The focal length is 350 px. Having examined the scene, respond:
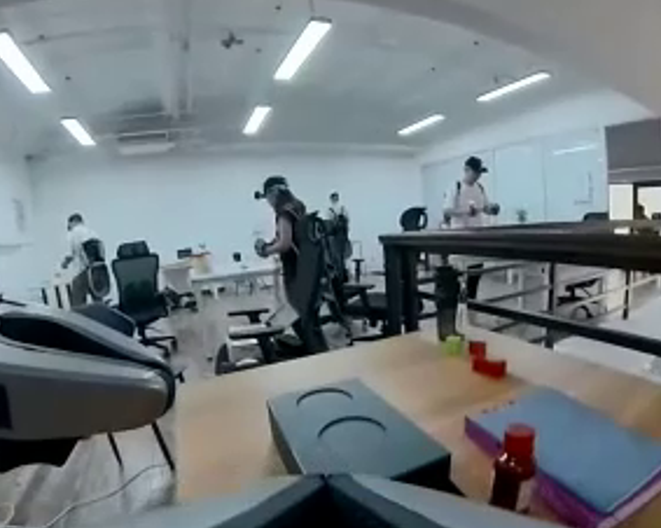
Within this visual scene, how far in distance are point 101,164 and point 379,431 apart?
21.177 ft

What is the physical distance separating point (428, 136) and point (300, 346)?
5450 mm

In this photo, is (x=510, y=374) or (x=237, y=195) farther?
(x=237, y=195)

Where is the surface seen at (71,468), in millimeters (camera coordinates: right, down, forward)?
(-1393, 1058, 1427)

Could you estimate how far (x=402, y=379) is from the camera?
67.5 cm

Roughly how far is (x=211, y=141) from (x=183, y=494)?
5.990 m

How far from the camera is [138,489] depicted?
51.71 inches

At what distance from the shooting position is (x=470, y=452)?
41.8 cm

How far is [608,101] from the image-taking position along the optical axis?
3876mm

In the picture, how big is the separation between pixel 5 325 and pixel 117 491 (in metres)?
1.745

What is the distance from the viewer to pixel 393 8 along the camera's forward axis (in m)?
1.579

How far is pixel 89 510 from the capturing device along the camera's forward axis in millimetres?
1135

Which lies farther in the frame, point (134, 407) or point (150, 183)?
point (150, 183)

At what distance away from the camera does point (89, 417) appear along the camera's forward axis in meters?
0.114

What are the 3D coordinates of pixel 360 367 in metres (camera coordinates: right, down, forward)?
(0.068, 0.229, 0.751)

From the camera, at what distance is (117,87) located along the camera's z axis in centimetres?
410.2

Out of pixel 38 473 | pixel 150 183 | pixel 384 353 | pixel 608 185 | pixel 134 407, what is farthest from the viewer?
pixel 150 183

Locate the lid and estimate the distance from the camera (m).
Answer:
(356, 431), 0.393 m
